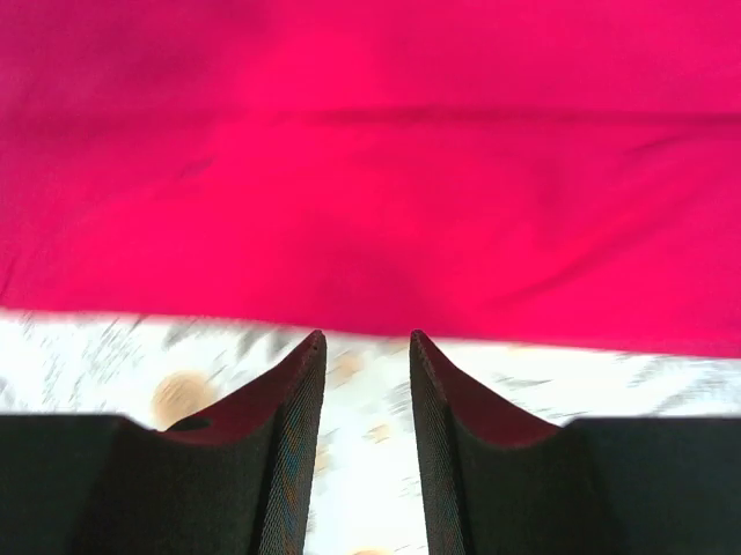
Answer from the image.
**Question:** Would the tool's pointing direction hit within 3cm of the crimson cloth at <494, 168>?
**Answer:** No

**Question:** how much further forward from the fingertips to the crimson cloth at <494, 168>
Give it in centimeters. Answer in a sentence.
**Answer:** The approach depth from the fingertips to the crimson cloth at <494, 168> is about 11.4cm.

